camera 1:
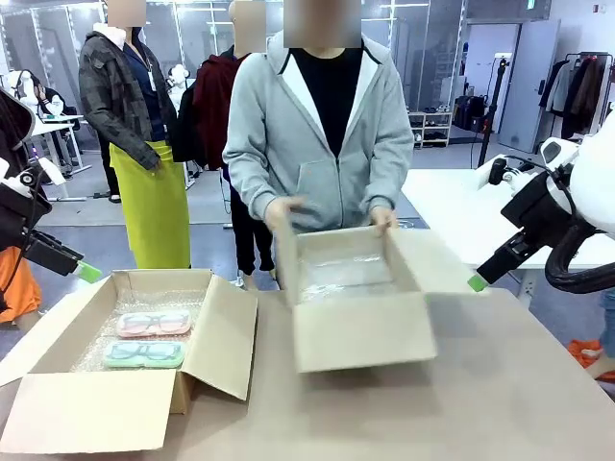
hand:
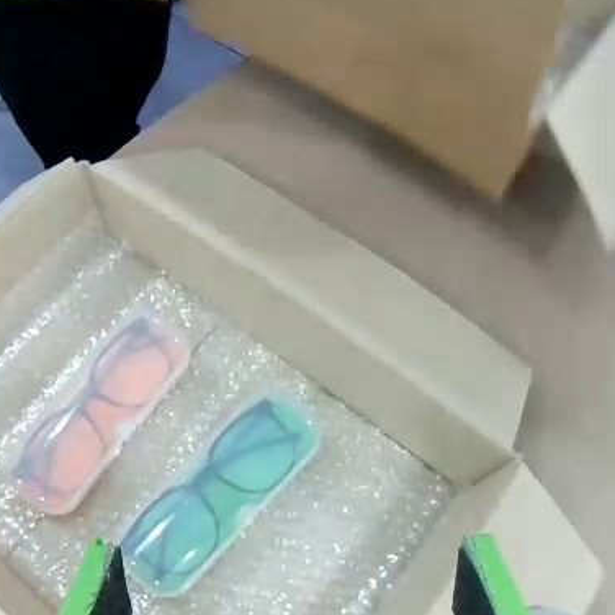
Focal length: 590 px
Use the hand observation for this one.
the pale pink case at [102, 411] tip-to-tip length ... 16.8 centimetres
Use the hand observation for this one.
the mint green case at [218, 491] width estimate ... 5.0 centimetres
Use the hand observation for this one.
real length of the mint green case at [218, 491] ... 15.7 centimetres
